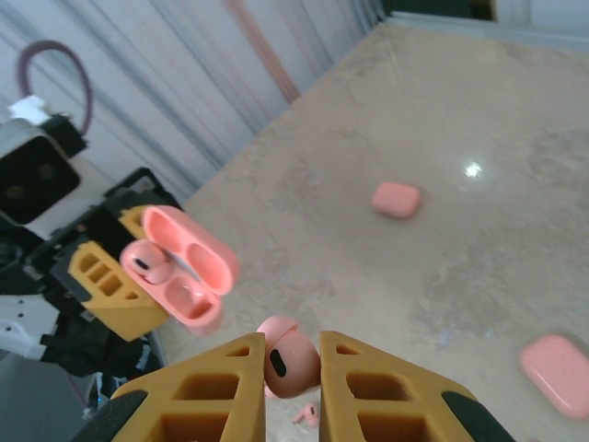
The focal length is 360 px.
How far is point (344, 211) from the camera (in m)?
0.522
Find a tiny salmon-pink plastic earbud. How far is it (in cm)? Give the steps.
Location: (145, 258)
Opposite edges: (136, 273), (160, 248)
Apparent span = √((160 - 136)² + (273 - 248)²) = 35 px
Physical span ≈ 1.7 cm
Depth = focal length · physical span / apparent span = 360 · 1.7 / 35 = 17.5 cm
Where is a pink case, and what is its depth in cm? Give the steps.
Location: (189, 298)
Opposite edges: (156, 300), (209, 233)
Apparent span = √((209 - 156)² + (300 - 233)²) = 85 px
Physical span ≈ 4.2 cm
Depth = focal length · physical span / apparent span = 360 · 4.2 / 85 = 17.8 cm
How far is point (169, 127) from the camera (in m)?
0.730
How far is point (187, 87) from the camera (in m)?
0.710
